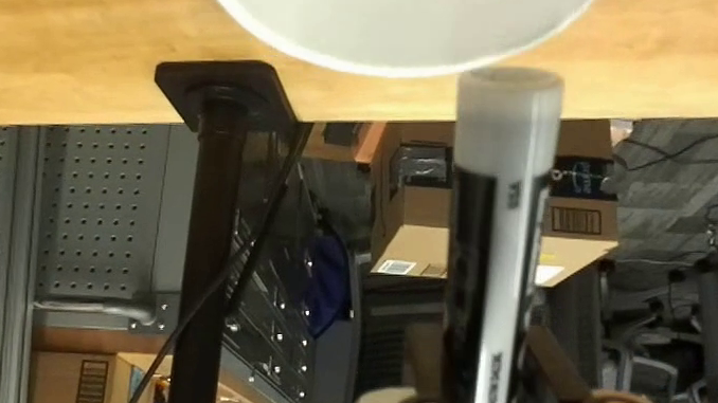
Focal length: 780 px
Question: In this photo, does the surface at x=690, y=272 lie less than 67 inches from the point the shot was taken from? Reply YES or NO.
Answer: NO

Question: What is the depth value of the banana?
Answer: This image doesn't seem to have a banana in it.

Question: Relative to the camera, is the marker farther off than the surface at x=382, y=98? Reply YES or NO.
Answer: NO

